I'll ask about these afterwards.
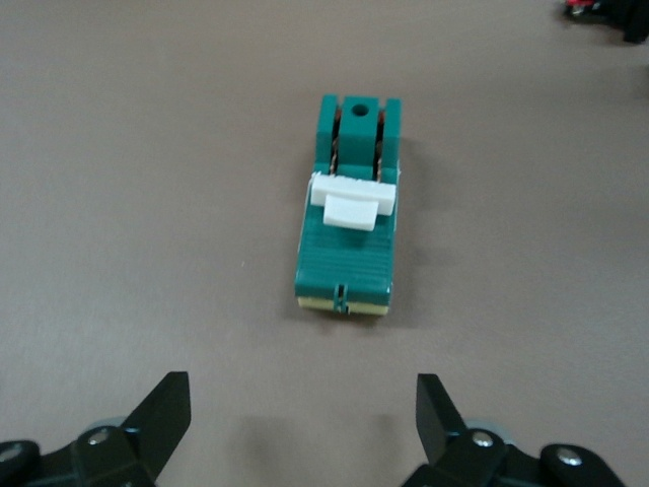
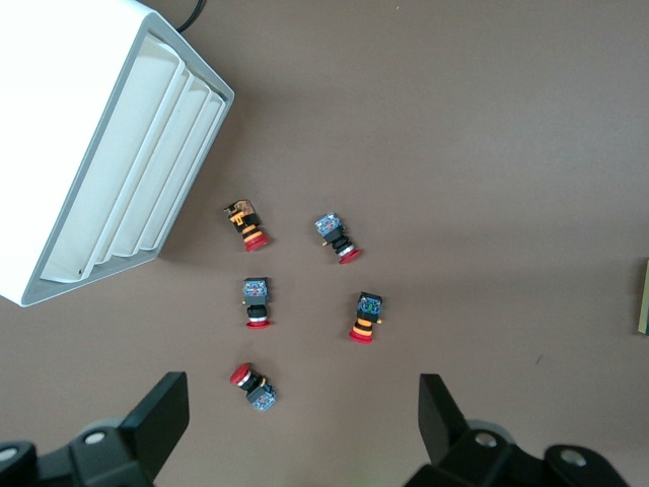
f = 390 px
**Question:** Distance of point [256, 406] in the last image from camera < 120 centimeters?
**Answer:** yes

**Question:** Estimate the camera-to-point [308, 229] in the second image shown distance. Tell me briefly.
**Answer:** That's 62.3 centimeters.

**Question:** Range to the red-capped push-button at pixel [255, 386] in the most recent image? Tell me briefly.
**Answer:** Approximately 64.3 centimeters.

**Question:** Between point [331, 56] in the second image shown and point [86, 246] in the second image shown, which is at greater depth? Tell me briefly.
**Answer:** I think point [331, 56] in the second image shown.

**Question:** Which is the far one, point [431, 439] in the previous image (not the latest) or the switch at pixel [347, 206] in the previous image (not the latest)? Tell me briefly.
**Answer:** The switch at pixel [347, 206] in the previous image (not the latest), I'd say.

